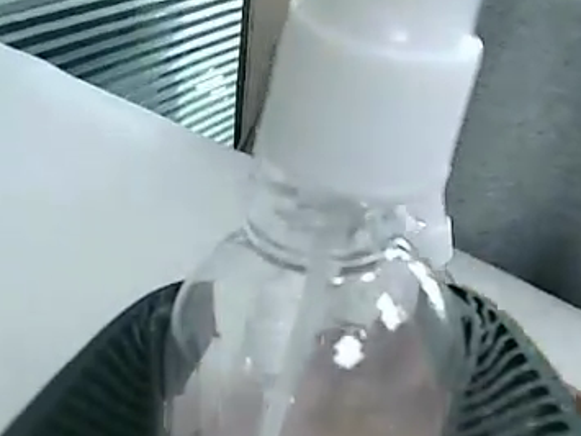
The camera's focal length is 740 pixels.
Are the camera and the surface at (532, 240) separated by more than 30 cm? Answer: yes
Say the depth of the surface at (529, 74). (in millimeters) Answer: The depth is 434 mm.
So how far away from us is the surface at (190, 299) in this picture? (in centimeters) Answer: Roughly 11.3 cm from the viewpoint.
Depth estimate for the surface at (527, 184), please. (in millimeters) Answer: Estimated at 466 mm.
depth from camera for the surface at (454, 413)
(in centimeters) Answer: About 9.8 cm from the camera.
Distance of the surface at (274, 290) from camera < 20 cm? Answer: yes
